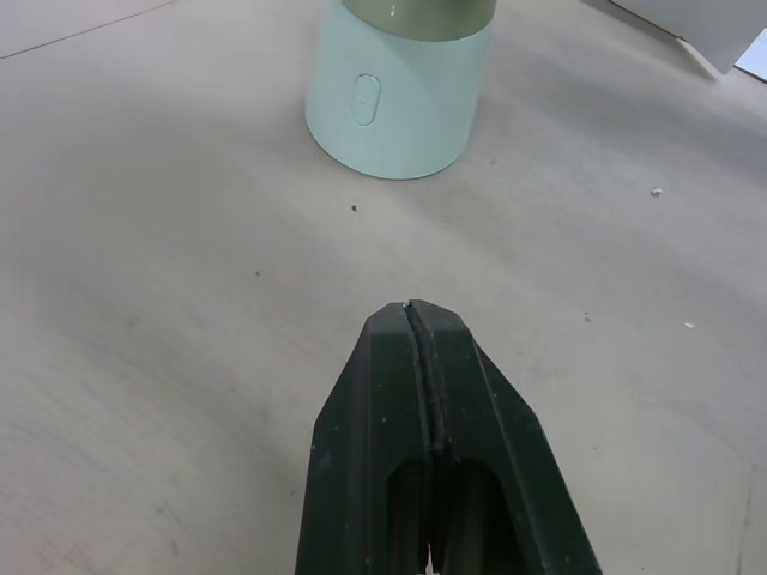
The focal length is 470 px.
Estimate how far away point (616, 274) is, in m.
0.199
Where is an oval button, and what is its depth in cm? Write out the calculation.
Position in the image: (366, 86)
Opposite edges: (361, 125), (370, 75)
Span in pixels = √((370 - 361)² + (125 - 75)²) = 51 px
Real span ≈ 2.0 cm
Depth = focal length × real span / span in pixels = 470 × 2.0 / 51 = 18.4 cm
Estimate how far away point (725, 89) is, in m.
0.318
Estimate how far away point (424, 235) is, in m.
0.195
